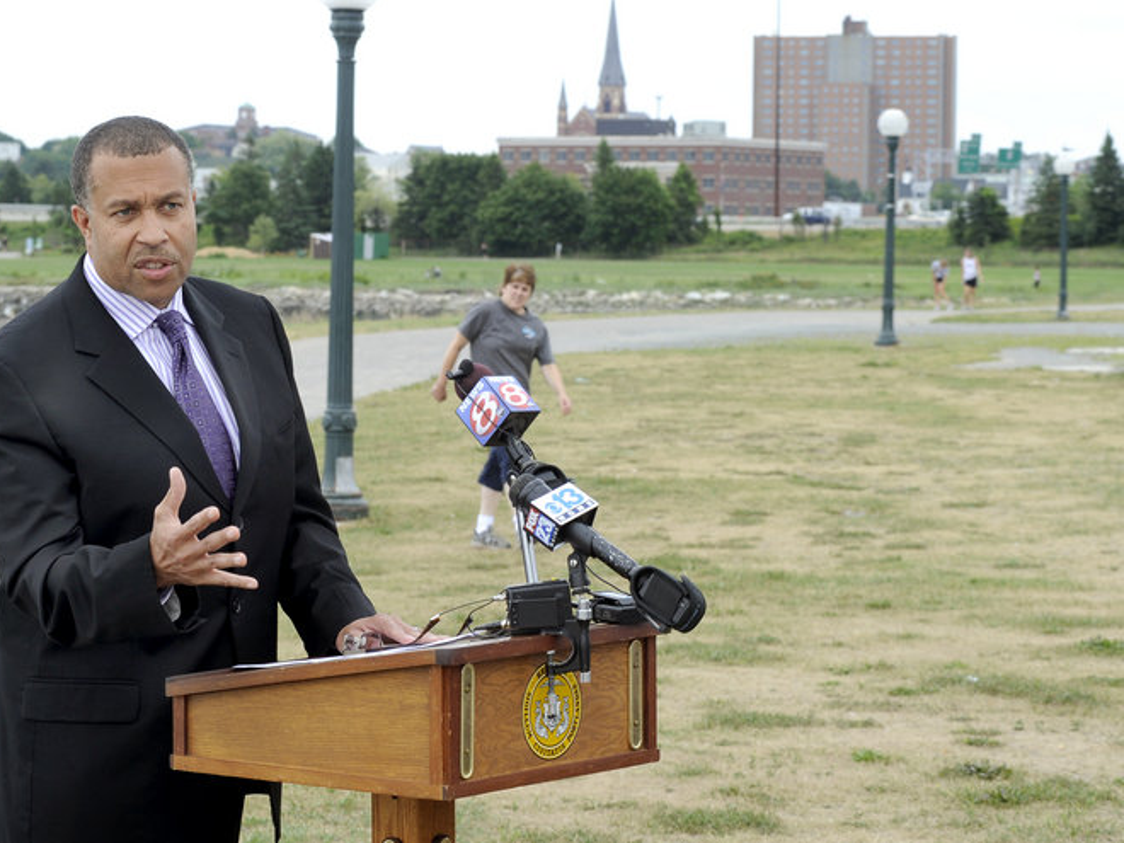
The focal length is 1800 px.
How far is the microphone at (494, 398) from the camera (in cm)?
302.0
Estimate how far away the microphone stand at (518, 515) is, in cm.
294.5
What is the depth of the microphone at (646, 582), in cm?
275.8
